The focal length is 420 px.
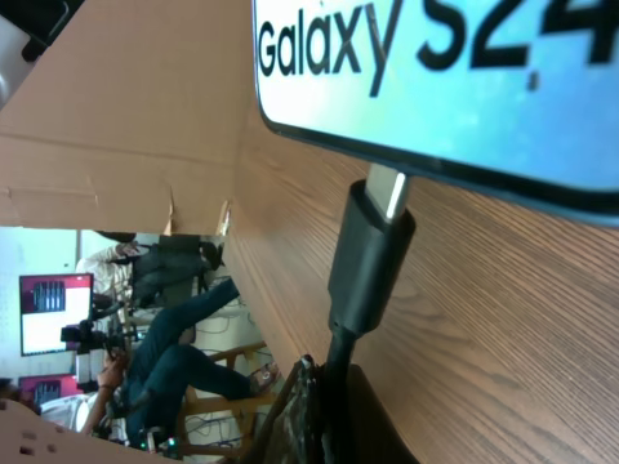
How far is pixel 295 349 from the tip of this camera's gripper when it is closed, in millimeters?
501

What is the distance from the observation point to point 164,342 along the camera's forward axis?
2.105 metres

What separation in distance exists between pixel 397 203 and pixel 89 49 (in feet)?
2.330

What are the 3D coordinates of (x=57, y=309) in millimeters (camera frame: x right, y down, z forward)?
(-1515, 472, 2628)

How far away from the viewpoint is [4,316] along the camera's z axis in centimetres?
320.8

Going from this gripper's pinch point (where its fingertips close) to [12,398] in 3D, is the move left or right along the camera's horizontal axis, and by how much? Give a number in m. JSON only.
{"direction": "left", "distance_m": 0.179}

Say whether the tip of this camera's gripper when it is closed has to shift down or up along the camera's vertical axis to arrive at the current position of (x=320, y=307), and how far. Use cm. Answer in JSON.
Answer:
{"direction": "down", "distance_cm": 5.9}

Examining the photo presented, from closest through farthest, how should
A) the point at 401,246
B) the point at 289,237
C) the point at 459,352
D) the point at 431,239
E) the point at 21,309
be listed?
1. the point at 401,246
2. the point at 459,352
3. the point at 431,239
4. the point at 289,237
5. the point at 21,309

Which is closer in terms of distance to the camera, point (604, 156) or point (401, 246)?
point (604, 156)

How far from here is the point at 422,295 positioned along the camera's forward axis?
1.187 feet

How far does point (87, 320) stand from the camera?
2463mm

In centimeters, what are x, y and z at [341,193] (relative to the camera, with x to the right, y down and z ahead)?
(3.8, -4.4, 48.5)

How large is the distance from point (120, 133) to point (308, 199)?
0.364 meters

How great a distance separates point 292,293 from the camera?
59.0 cm

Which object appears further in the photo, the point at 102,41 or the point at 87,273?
the point at 87,273

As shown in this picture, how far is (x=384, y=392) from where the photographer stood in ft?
1.328

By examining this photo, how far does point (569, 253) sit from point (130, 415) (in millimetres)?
1906

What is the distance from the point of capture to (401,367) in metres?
0.384

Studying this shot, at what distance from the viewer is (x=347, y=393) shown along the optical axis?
0.251ft

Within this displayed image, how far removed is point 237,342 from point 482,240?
275.6cm

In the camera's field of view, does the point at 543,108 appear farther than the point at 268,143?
No

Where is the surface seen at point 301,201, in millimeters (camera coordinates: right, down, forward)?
(-10, -41, 573)

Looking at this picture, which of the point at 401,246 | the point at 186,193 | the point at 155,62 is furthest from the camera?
the point at 186,193

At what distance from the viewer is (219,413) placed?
2.066 metres

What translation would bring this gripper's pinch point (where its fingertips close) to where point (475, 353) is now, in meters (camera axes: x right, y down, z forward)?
(0.120, 0.059, 0.216)

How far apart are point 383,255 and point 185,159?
745mm

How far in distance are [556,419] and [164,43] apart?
0.705 meters
